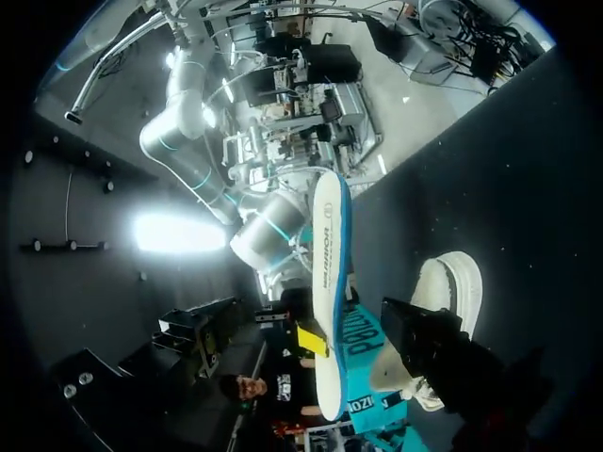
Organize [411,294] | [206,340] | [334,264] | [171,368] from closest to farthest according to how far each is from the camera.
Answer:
[171,368], [206,340], [334,264], [411,294]

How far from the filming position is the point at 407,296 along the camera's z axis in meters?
0.36

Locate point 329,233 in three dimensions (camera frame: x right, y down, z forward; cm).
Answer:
(2.3, 0.7, 16.5)

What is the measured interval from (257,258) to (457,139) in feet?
1.36

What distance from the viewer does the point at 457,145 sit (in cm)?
15.6

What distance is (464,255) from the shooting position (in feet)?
0.58

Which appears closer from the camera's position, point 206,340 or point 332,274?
point 206,340

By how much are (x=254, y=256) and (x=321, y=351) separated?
0.967ft

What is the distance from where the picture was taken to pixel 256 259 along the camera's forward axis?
0.43 metres

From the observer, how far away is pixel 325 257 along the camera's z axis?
6.82 inches

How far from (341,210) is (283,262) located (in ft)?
1.05

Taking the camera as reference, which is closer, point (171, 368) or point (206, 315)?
point (171, 368)

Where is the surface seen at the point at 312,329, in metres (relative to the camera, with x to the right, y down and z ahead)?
(0.011, 0.104, 0.180)

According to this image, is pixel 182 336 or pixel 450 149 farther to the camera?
pixel 450 149

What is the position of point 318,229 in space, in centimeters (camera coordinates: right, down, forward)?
(1.7, 0.4, 19.2)

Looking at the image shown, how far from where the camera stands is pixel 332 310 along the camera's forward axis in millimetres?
149

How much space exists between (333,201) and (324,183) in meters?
0.03

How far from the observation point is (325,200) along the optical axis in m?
0.17

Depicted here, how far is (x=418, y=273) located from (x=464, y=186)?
19.5cm

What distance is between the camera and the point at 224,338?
0.241 feet

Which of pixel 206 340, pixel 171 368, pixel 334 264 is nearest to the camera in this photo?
pixel 171 368

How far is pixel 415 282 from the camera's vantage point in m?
0.32

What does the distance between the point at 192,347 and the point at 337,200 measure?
5.18 inches
